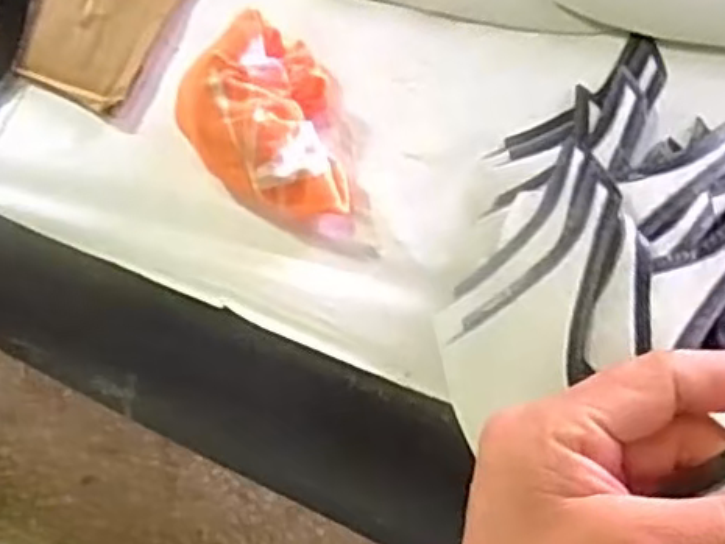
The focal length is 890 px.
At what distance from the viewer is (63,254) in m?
0.419

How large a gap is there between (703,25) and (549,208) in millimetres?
125

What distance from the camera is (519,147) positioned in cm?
40.1

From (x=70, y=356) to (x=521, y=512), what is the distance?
31.6cm

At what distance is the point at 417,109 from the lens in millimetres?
411

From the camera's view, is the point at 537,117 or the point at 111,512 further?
the point at 111,512

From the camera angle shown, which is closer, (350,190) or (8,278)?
(350,190)

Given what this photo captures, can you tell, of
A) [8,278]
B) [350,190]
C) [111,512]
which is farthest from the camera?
[111,512]

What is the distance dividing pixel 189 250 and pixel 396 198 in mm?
97

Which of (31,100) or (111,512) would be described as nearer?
(31,100)

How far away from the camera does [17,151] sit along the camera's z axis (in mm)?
426

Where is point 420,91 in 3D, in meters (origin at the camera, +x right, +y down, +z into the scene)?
(0.027, -0.084, 0.415)

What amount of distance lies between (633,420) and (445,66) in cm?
24.0

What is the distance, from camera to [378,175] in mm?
406

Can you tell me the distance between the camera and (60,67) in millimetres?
432

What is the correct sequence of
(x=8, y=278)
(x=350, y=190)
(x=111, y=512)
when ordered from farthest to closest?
(x=111, y=512) > (x=8, y=278) > (x=350, y=190)

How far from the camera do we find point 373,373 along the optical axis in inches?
15.10

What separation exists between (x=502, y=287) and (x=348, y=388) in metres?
0.085

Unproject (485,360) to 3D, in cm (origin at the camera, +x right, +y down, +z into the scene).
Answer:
(4.9, 3.5, 35.1)

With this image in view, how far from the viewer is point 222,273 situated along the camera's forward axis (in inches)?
15.80

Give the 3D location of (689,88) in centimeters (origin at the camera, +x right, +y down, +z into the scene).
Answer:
(15.1, -8.5, 40.3)

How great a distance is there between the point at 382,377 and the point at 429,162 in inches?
3.93

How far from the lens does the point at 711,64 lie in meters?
0.405
